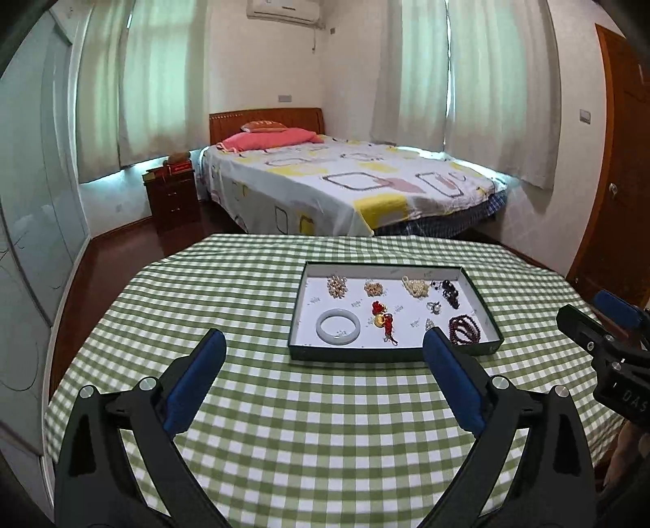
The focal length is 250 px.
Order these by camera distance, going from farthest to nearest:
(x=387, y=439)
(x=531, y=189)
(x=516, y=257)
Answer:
(x=531, y=189)
(x=516, y=257)
(x=387, y=439)

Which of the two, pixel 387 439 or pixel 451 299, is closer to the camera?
pixel 387 439

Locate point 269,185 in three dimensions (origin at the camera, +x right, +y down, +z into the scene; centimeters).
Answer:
(-23.7, -32.7, 101.9)

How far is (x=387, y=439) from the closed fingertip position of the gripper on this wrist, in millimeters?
210

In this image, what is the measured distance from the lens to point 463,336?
35.5 cm

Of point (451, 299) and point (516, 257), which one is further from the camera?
point (516, 257)

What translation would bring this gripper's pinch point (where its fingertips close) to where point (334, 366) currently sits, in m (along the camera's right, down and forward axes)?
(0.013, 0.109, 0.195)

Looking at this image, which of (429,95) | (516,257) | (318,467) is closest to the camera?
(318,467)

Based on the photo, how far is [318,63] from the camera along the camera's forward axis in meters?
2.325

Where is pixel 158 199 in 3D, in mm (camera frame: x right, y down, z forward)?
(-1394, -525, 1703)

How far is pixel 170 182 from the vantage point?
1717mm

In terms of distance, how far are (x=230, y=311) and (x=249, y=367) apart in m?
0.126

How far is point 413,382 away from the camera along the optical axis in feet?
0.973

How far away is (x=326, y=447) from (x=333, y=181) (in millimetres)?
821

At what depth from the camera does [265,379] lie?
0.303m

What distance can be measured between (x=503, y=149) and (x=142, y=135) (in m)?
2.844

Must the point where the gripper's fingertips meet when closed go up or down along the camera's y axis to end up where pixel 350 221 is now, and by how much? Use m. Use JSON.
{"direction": "up", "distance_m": 0.148}

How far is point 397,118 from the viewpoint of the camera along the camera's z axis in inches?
72.13

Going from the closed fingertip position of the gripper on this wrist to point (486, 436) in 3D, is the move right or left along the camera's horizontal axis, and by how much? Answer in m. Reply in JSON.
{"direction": "right", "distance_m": 0.044}

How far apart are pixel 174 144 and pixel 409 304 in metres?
2.374

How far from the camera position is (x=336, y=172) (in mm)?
1017

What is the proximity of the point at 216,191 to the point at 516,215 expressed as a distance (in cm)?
224.0

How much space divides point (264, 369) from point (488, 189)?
5.090 ft

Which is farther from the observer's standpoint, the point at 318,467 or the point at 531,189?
the point at 531,189

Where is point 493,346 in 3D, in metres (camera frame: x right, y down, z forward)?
(0.258, 0.130, 0.306)

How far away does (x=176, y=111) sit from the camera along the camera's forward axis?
167.6cm

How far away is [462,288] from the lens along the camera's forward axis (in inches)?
18.19
